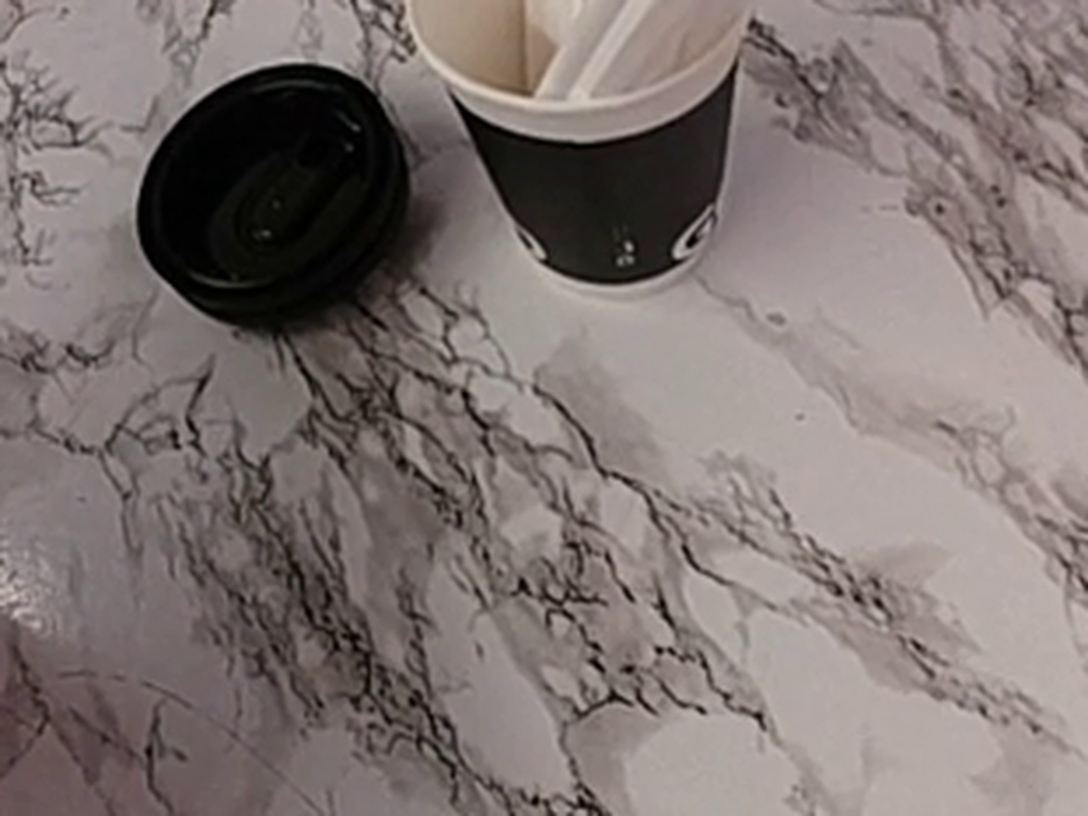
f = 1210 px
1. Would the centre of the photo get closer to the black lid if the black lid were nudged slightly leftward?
no
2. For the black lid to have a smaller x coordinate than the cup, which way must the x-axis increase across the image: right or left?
right
